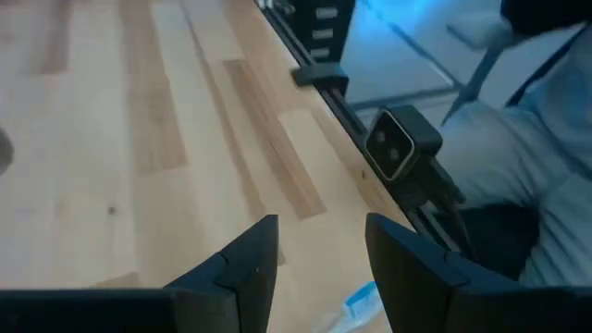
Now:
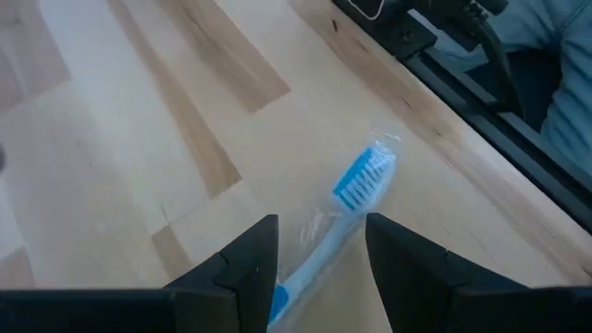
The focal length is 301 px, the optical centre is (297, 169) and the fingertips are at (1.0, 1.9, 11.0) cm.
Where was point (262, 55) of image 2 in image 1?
[313, 182]
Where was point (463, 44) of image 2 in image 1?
[442, 212]
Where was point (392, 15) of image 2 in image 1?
[403, 181]
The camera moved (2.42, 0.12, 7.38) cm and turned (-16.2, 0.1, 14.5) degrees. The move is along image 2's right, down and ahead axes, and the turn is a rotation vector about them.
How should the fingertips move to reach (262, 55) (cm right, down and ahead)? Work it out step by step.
In image 1: (313, 182)
Lens distortion: small
With the camera's turn undone = (313, 182) rotated by (16.2, -0.1, -14.5) degrees = (305, 92)
Parallax in x = 305 - 262 = 43 px
Pixels from centre = 305 - 297 = 8 px
Depth = (focal length × move right - pixels from centre × move ahead) / parallax = (301 × 2.42 - 8 × 7.38) / 43 = (728.42 - 59.04) / 43 = 669.38 / 43 = 15.6 cm
Right of the camera = (x - centre x) × depth / focal length = (262 - 297) × 15.6 / 301 = -1.8 cm
Down from the camera = (y - centre y) × depth / focal length = (55 - 169) × 15.6 / 301 = -5.9 cm
From the fingertips = (right, down, depth) - fingertips = (-1.8, -5.9, 15.6) - (1.0, 1.9, 11.0) = (-2.8, -7.8, 4.6) cm
Would closing now pinch that exact spot? no
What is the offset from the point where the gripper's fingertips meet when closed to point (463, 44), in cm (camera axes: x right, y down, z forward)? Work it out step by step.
In image 1: (442, 212)
Lens distortion: small
With the camera's turn undone = (442, 212) rotated by (16.2, -0.1, -14.5) degrees = (439, 89)
Parallax in y = 89 - 44 = 45 px
Pixels from centre = 89 - 169 = -80 px
Depth = (focal length × move down - pixels from centre × move ahead) / parallax = (301 × 0.12 - (-80) × 7.38) / 45 = (36.12 - (-590.4)) / 45 = 626.52 / 45 = 13.9 cm
Right of the camera = (x - centre x) × depth / focal length = (463 - 297) × 13.9 / 301 = 7.7 cm
Down from the camera = (y - centre y) × depth / focal length = (44 - 169) × 13.9 / 301 = -5.8 cm
From the fingertips = (right, down, depth) - fingertips = (7.7, -5.8, 13.9) - (1.0, 1.9, 11.0) = (6.7, -7.7, 2.9) cm
Would closing now pinch that exact spot? no
